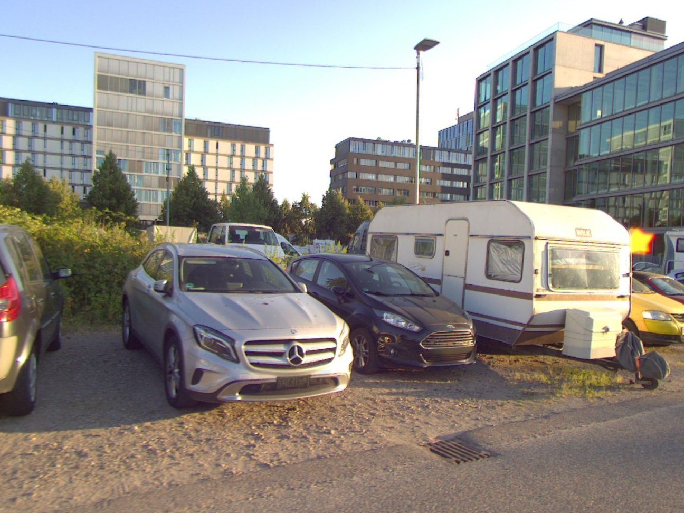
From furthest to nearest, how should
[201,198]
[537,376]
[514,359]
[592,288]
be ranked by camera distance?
[201,198] > [514,359] > [592,288] > [537,376]

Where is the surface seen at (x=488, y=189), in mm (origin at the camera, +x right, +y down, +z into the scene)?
(19083, -8347, 68922)

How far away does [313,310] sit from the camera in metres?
5.31

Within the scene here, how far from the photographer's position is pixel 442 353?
650cm

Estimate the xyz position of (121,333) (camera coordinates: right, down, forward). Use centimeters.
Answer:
(-320, 107, 735)

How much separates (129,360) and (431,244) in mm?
5137

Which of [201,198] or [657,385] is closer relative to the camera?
[657,385]

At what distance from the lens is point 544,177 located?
57785mm

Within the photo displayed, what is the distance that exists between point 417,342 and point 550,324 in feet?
8.20

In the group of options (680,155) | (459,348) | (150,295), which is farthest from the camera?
(680,155)

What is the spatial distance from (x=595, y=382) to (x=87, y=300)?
8.19m

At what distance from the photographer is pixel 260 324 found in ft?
15.0

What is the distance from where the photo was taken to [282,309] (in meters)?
5.00

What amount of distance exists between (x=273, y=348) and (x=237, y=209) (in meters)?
40.4

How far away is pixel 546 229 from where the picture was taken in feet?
24.0

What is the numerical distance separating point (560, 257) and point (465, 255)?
4.60ft

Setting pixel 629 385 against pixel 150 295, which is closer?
pixel 150 295

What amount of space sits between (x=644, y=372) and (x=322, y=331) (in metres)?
4.43

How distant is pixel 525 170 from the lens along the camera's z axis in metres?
61.2

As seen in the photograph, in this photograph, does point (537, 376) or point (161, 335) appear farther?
point (537, 376)

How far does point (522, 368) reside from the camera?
7580 mm

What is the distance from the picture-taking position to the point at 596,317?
23.7 feet

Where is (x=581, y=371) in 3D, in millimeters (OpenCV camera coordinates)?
(3423, 1582, 7585)
